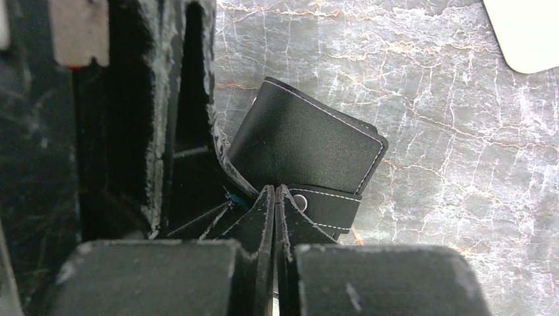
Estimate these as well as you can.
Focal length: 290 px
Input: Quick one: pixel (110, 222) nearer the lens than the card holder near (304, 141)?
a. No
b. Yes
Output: b. Yes
